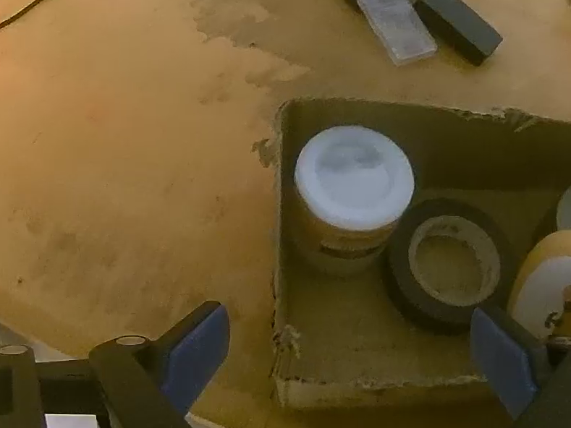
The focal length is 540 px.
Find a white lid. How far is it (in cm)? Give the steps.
Pixel: (353, 176)
Opposite edges: (295, 178), (413, 178)
Apparent span = 413 − 295 = 118 px
Actual span ≈ 5.4 cm
Distance = focal length × actual span ÷ apparent span = 540 × 5.4 ÷ 118 = 24.7 cm
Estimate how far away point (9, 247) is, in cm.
25.9
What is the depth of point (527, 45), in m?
0.413
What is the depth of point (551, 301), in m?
0.235
